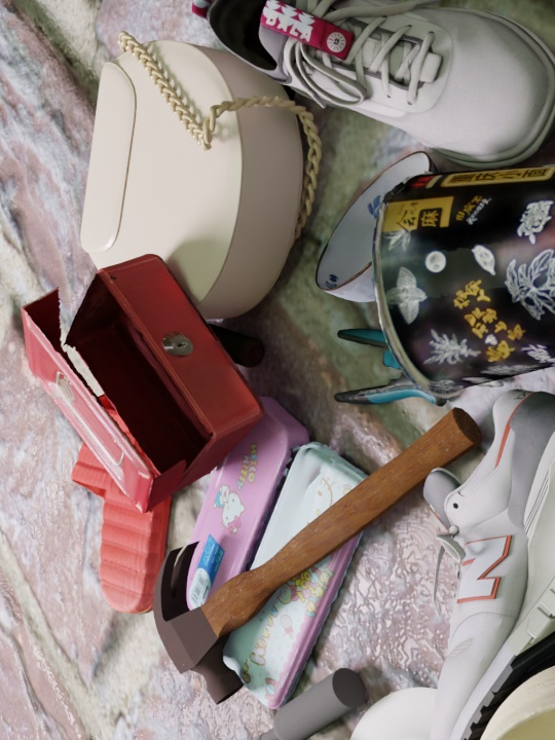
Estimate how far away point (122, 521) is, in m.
0.811
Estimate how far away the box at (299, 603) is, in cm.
73.8
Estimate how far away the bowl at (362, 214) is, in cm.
62.9
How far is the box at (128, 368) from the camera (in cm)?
70.9
